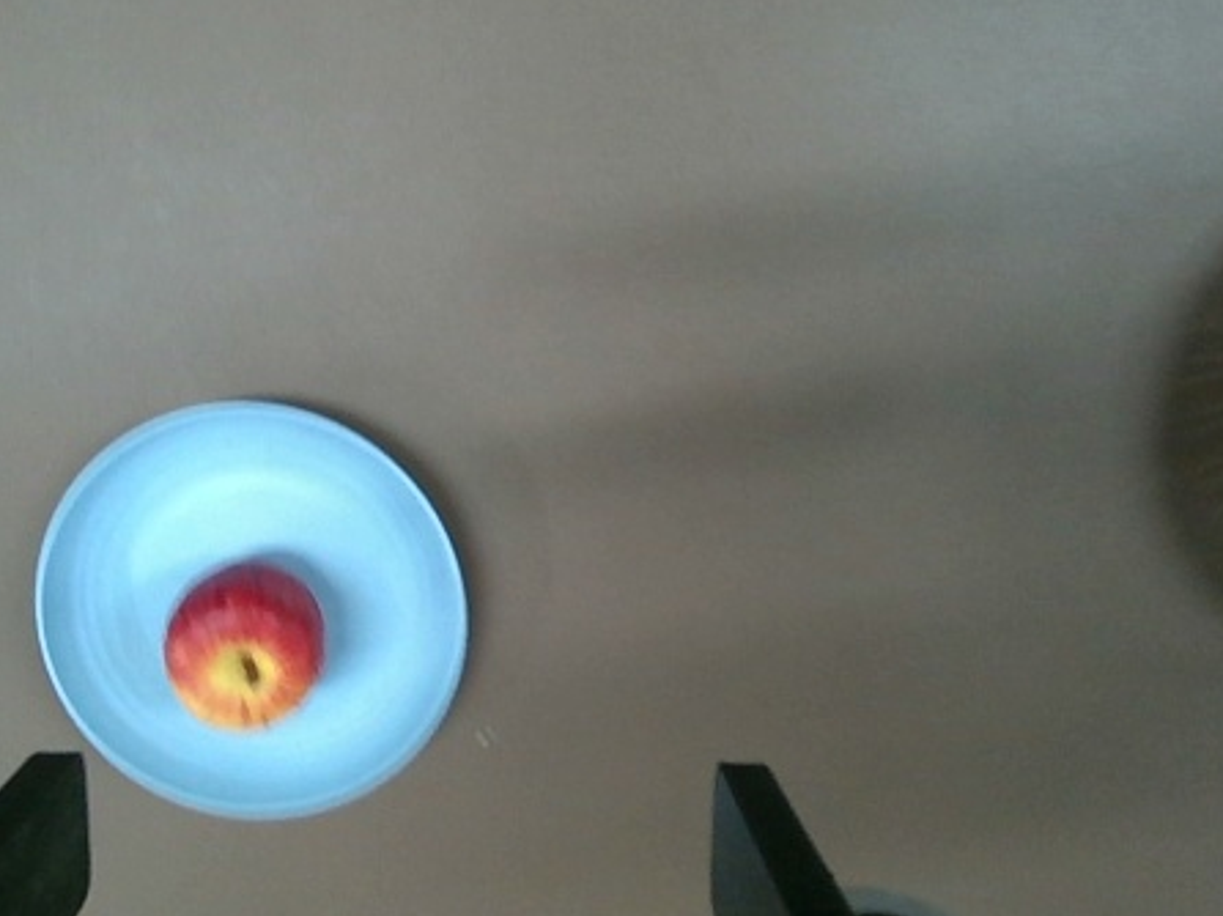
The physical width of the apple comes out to 66 mm.
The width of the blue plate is 200 mm.
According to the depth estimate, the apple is 450 mm from the camera.
